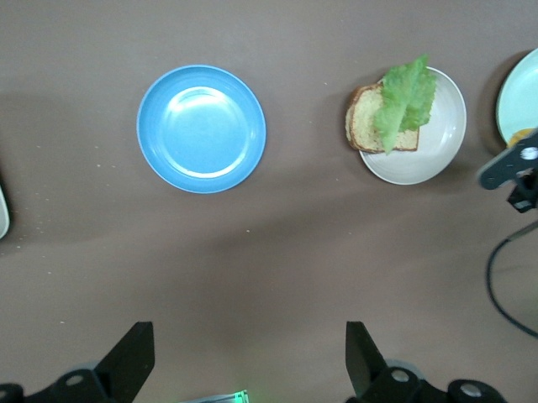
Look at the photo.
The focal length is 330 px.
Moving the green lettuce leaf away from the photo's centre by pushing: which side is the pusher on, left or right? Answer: left
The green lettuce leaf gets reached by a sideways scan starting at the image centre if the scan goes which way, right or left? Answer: right
